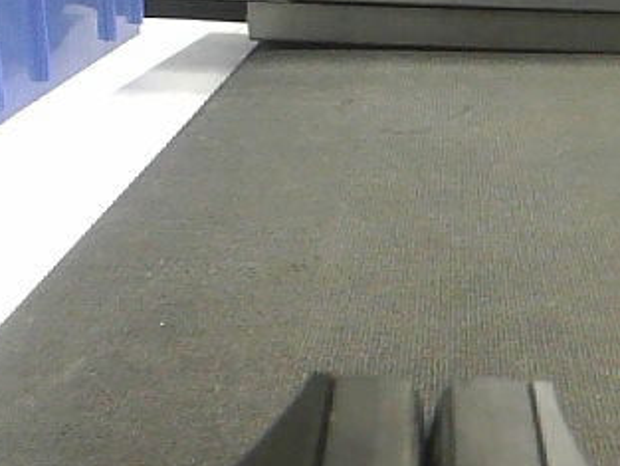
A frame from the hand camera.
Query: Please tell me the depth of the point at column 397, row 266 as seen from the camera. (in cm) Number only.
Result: 49.6
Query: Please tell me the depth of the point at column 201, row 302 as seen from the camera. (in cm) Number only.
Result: 46.6
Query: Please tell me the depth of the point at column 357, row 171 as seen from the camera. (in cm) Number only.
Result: 63.9
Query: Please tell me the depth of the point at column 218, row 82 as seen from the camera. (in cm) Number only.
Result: 89.3
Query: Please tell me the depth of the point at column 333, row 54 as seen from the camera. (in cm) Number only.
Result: 97.4
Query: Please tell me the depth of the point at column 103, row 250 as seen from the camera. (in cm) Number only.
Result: 53.4
